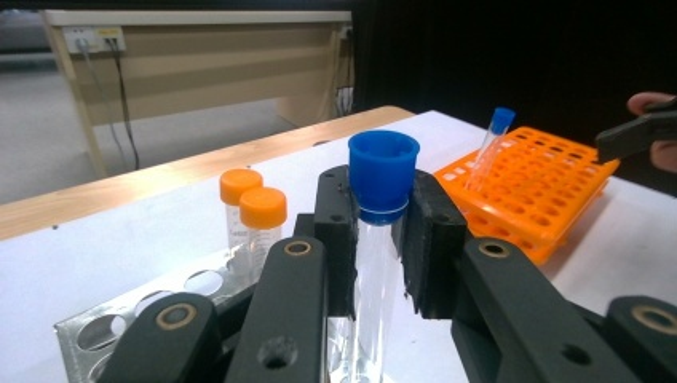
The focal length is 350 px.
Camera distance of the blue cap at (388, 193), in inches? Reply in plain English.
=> The depth is 3.7 in.
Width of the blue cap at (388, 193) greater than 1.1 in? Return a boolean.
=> false
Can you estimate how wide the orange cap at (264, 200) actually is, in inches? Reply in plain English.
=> It's about 0.8 in across.
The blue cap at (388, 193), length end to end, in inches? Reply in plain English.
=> Around 1.1 in long.
